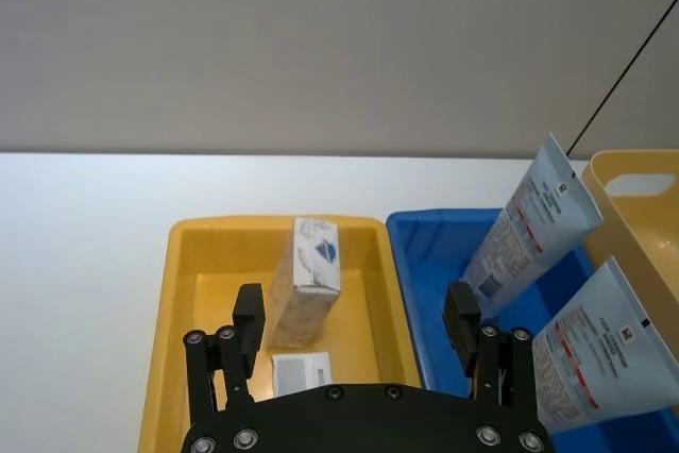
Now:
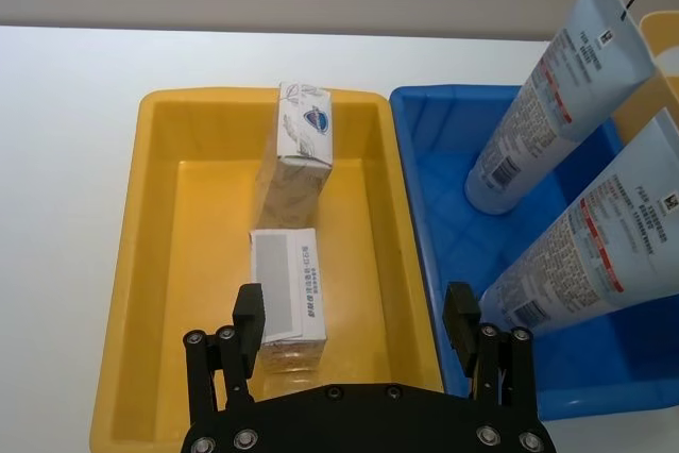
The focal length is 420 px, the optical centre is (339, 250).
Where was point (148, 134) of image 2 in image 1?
[175, 258]
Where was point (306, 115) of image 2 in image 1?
[317, 247]
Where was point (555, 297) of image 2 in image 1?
[541, 408]
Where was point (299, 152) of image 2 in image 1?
[312, 282]
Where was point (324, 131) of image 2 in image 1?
[333, 261]
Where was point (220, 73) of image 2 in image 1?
[234, 193]
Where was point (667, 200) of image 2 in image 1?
[624, 332]
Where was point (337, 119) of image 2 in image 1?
[341, 242]
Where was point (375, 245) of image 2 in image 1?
[376, 351]
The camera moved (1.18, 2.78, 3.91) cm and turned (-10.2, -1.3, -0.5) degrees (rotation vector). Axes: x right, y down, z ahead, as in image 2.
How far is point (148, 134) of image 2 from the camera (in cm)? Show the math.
Same point in image 1: (175, 258)
Lens distortion: small
With the camera's turn undone = (175, 258) rotated by (10.2, 1.3, 0.5) degrees = (184, 182)
Parallax in y = 182 − 134 = 48 px
Pixels from centre = 182 − 250 = -68 px
Depth = (focal length × move down − pixels from centre × move ahead) ÷ parallax = (420 × 2.78 − (-68) × 3.91) ÷ 48 = (1167.6 − (-265.88)) ÷ 48 = 1433.48 ÷ 48 = 29.9 cm
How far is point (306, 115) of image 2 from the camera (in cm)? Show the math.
Same point in image 1: (317, 247)
Lens distortion: small
With the camera's turn undone = (317, 247) rotated by (10.2, 1.3, 0.5) degrees = (327, 171)
Parallax in y = 171 − 115 = 56 px
Pixels from centre = 171 − 250 = -79 px
Depth = (focal length × move down − pixels from centre × move ahead) ÷ parallax = (420 × 2.78 − (-79) × 3.91) ÷ 56 = (1167.6 − (-308.89)) ÷ 56 = 1476.49 ÷ 56 = 26.4 cm
